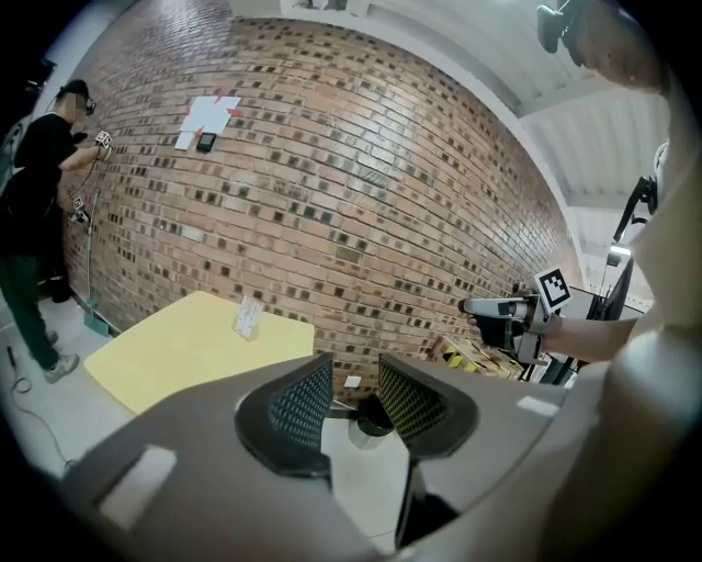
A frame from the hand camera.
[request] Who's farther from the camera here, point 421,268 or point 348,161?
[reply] point 421,268
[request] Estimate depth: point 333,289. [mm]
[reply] 765mm
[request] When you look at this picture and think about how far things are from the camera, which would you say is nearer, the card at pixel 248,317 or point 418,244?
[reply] the card at pixel 248,317
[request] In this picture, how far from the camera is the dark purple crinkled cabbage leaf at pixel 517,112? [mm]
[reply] I don't see any dark purple crinkled cabbage leaf in this image.
